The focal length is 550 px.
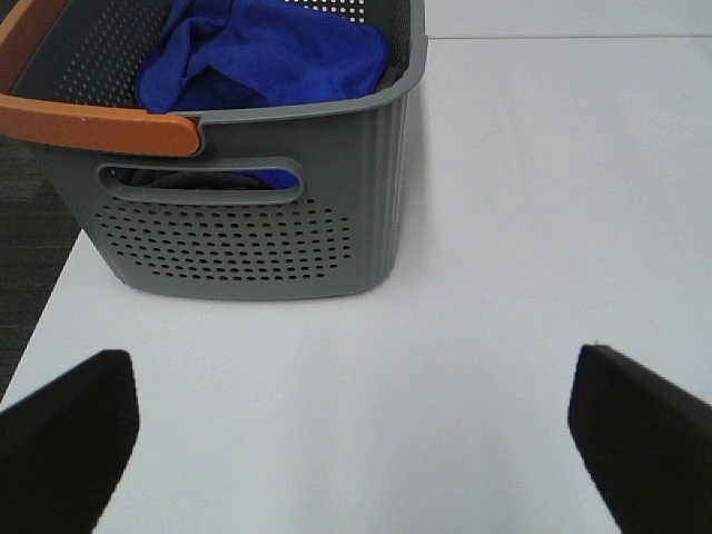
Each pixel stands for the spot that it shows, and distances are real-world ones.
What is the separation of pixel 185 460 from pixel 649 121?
0.537 metres

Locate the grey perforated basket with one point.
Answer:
(257, 234)

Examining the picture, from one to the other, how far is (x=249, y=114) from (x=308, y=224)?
0.097 metres

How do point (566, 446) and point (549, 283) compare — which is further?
point (549, 283)

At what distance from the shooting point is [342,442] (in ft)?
1.192

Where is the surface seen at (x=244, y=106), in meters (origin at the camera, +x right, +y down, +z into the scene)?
(-0.092, -0.115, 0.464)

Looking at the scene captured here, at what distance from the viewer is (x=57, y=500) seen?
0.297ft

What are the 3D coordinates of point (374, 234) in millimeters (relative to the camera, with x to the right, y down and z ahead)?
(14, -6, 381)

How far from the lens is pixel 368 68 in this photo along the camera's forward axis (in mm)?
501

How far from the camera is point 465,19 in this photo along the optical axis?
28.26 inches

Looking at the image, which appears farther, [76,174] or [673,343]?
[673,343]

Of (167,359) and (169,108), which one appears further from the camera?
(169,108)

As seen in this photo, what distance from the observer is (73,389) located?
0.315 feet

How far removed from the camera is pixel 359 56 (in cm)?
53.1

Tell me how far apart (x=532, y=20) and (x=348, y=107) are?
1.750 ft

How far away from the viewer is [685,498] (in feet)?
0.278

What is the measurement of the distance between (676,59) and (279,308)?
0.553 m

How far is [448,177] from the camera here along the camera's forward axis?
1.725 ft
